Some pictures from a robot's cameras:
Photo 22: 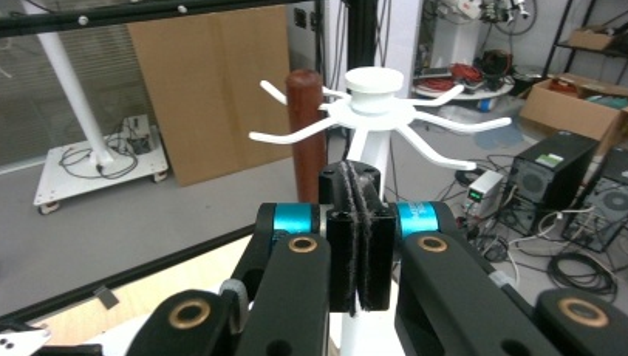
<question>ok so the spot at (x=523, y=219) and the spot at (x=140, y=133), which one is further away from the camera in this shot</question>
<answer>The spot at (x=140, y=133).</answer>
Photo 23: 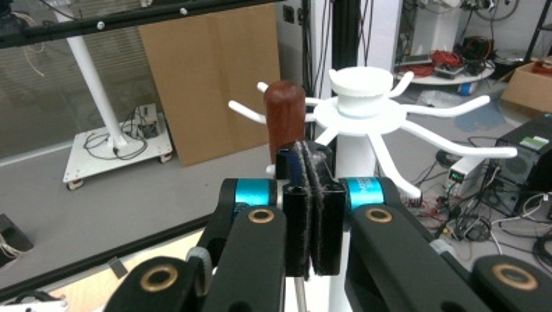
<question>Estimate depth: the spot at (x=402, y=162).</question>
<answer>1.83 m.</answer>
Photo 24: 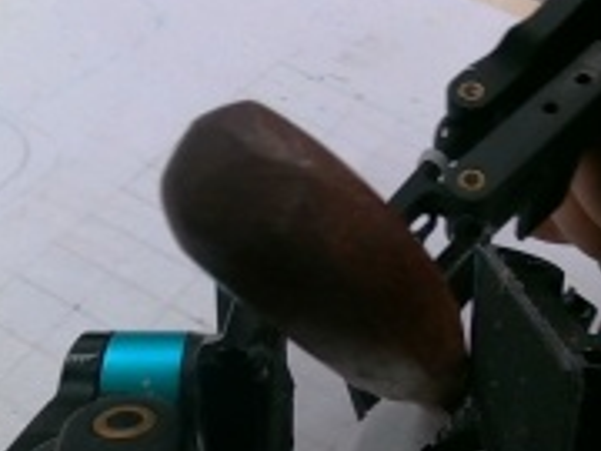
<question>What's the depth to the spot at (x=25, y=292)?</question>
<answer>0.24 m.</answer>
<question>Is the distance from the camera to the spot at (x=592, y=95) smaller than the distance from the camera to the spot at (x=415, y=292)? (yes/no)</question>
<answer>No.</answer>
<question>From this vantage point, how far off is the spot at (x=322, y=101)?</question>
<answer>0.37 m.</answer>
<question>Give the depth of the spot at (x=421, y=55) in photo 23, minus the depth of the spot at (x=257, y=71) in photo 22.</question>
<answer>0.83 m.</answer>
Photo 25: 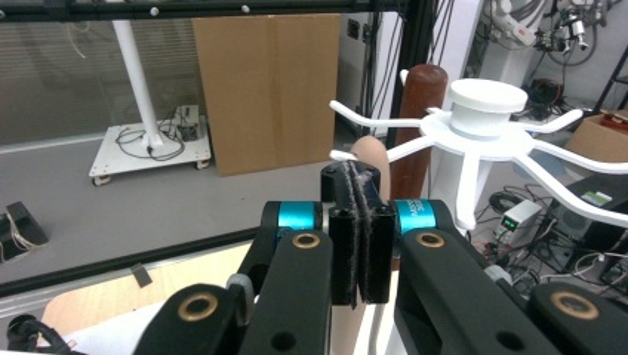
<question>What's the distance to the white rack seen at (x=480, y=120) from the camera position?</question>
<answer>0.11 m.</answer>
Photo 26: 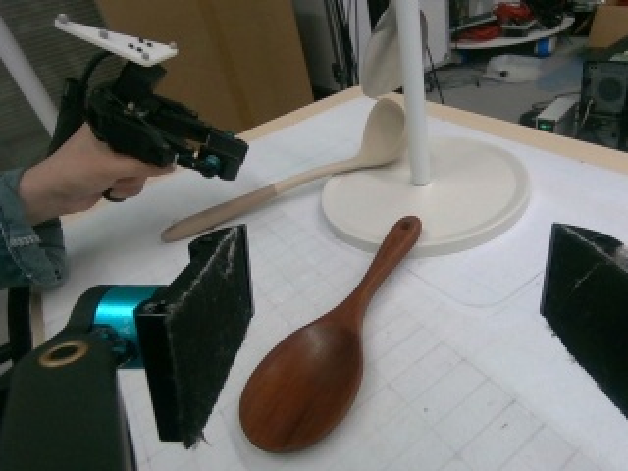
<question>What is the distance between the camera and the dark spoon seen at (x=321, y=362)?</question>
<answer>0.28 m.</answer>
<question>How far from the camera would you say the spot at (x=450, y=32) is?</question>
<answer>2.54 m.</answer>
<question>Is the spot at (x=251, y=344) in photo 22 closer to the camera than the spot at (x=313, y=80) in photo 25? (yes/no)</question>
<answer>Yes.</answer>
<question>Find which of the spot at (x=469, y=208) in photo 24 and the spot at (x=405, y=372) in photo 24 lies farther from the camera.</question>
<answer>The spot at (x=469, y=208) in photo 24.</answer>
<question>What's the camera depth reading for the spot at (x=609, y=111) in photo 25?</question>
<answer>2.13 m.</answer>
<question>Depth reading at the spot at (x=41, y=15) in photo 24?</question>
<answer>0.36 m.</answer>
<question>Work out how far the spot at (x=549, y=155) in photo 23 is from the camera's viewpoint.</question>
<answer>1.24 m.</answer>
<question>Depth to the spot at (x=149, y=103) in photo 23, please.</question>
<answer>2.34 m.</answer>
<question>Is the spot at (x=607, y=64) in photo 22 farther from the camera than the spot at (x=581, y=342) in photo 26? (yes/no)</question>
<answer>Yes.</answer>
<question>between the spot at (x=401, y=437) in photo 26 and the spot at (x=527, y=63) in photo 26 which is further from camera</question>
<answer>The spot at (x=527, y=63) in photo 26.</answer>
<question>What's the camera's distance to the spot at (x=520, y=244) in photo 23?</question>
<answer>1.29 m.</answer>
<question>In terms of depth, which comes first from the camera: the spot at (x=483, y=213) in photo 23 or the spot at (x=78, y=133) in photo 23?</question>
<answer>The spot at (x=483, y=213) in photo 23.</answer>
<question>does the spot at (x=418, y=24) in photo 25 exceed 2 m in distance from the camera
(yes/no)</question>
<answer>No.</answer>
